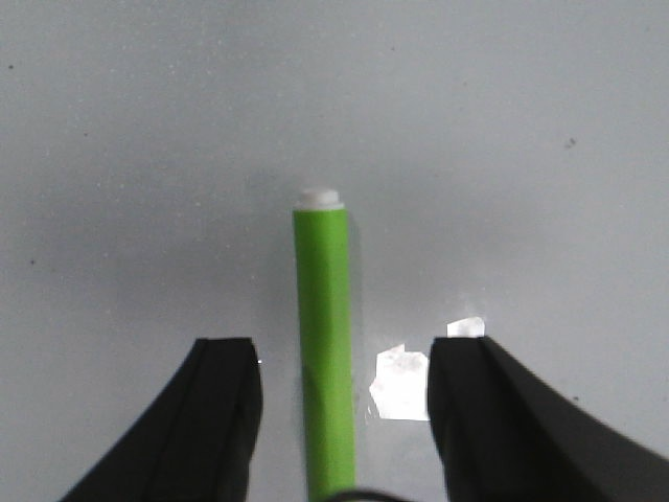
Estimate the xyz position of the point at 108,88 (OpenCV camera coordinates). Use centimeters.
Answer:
(-6.9, -4.6, 16.0)

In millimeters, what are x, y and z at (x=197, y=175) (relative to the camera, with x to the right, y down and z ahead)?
(-42, -20, 163)

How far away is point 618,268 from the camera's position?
6.54 inches

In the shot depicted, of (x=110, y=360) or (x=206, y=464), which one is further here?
(x=110, y=360)

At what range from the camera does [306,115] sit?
16.1 centimetres

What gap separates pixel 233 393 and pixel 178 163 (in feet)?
0.303

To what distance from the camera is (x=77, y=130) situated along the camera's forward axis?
161mm

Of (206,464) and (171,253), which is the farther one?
(171,253)

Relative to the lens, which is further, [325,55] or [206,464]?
[325,55]

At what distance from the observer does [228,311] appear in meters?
0.168

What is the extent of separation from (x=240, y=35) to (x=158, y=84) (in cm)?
3.0

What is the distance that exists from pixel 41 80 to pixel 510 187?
150 millimetres

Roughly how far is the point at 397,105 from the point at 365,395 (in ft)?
0.310

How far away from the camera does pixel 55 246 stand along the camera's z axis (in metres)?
0.165

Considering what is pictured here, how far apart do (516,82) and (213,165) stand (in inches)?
3.85

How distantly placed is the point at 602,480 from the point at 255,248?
119 mm

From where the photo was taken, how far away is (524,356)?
16.9cm

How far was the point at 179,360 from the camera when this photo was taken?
0.169 m

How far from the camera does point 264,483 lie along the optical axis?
0.174 m

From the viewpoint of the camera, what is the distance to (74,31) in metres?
0.159

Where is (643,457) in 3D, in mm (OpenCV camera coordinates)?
(43, 30, 71)
